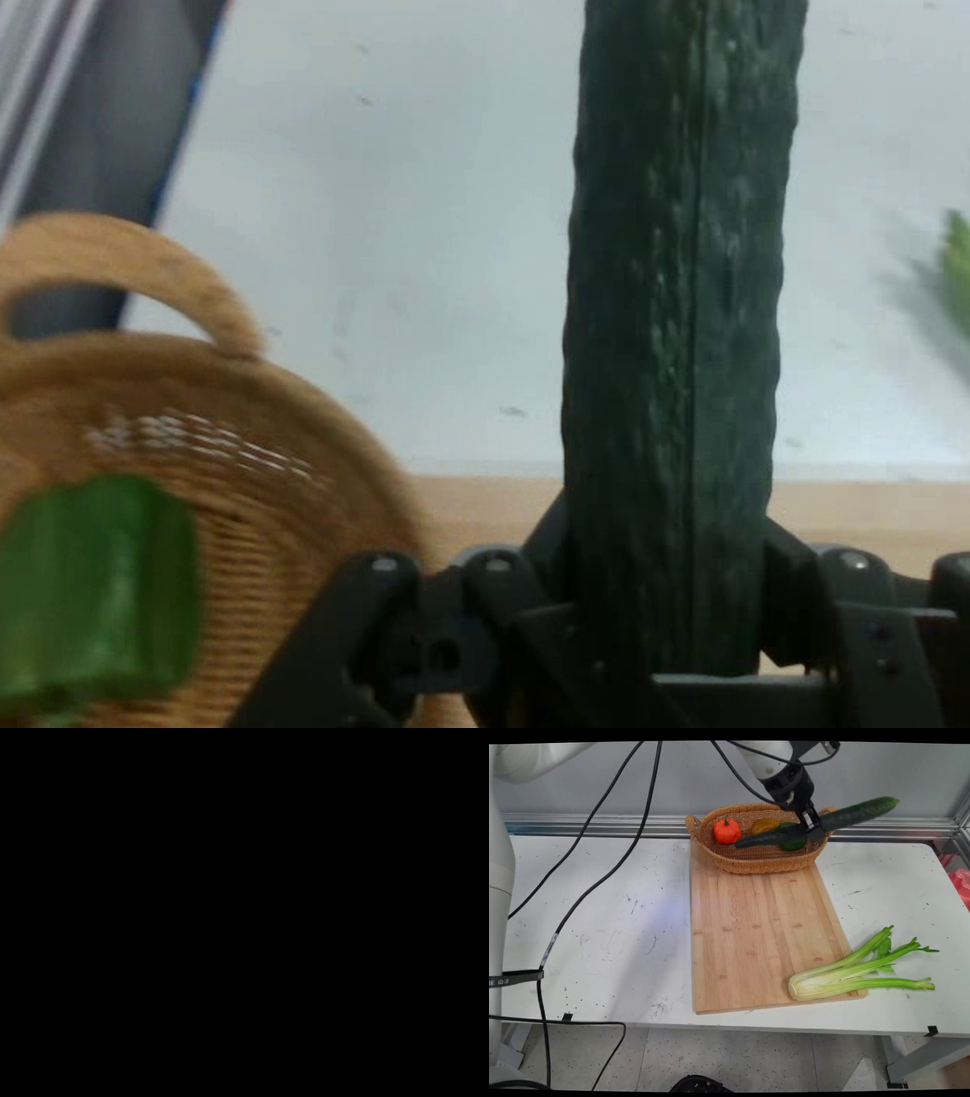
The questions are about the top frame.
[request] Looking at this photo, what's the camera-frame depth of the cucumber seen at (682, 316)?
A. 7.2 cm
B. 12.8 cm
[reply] B
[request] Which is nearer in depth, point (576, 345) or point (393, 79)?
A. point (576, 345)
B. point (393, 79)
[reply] A
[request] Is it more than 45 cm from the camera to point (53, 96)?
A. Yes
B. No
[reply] A
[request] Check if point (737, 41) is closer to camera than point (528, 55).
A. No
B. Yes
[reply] B
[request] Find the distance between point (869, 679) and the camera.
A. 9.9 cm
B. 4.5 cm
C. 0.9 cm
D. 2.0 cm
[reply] A
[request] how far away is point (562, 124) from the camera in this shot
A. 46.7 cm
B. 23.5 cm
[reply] A
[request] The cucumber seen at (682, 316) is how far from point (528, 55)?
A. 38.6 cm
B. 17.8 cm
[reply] A
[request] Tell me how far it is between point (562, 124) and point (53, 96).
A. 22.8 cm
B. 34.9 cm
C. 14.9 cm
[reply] B
